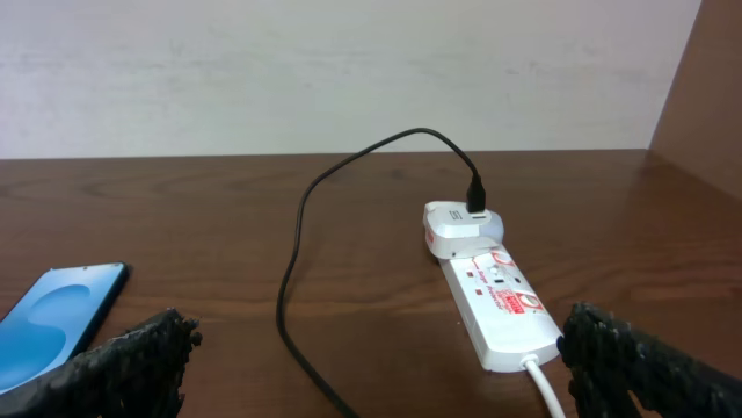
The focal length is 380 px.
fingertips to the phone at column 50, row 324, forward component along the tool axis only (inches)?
6 in
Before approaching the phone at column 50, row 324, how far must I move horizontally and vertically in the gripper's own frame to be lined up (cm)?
25 cm left / 13 cm down
